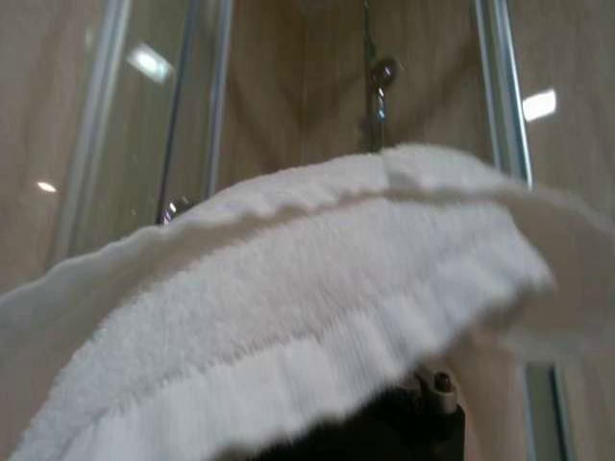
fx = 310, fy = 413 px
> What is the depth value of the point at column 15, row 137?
446 mm.
